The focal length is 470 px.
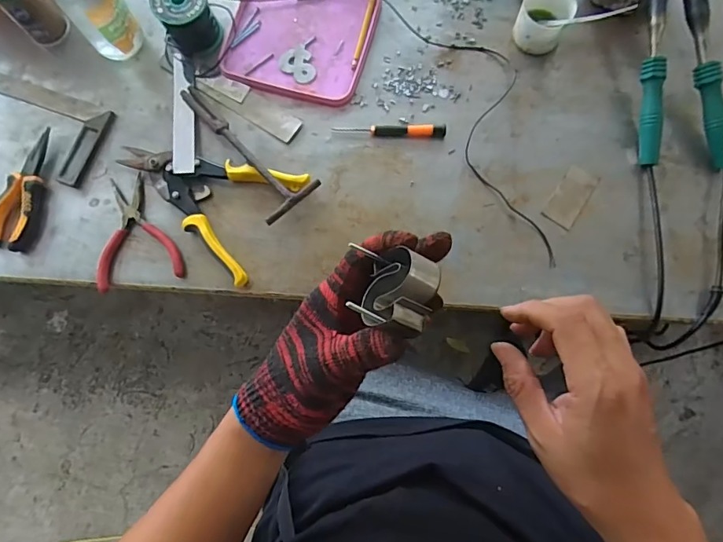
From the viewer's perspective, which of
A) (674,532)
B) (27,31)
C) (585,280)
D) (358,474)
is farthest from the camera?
(27,31)

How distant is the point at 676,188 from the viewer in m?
0.580

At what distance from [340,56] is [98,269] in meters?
0.413

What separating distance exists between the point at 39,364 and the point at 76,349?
0.362ft

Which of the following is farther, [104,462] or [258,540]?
[104,462]

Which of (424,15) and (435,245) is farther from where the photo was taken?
(424,15)

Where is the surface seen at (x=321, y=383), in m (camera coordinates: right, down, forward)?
(-0.026, 0.073, 0.303)

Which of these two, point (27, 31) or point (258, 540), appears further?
point (27, 31)

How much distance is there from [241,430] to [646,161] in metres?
0.559

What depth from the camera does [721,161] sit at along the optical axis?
0.566 m

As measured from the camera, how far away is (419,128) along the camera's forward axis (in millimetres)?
593

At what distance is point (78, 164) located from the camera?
60.6cm

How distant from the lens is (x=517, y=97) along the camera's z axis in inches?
23.82

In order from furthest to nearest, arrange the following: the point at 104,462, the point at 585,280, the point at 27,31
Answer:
the point at 104,462 > the point at 27,31 > the point at 585,280

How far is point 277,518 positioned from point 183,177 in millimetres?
404

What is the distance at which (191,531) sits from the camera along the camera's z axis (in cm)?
31.5

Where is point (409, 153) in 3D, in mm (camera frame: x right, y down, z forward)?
(61, -150, 596)

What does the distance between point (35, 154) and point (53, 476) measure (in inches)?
40.17

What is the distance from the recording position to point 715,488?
120.5 cm

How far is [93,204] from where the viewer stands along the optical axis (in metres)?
0.597

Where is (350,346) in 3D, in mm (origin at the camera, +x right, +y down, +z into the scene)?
(-7, 49, 306)

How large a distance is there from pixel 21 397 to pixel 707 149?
1.627 meters

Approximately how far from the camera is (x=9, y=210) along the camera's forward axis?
22.96 inches
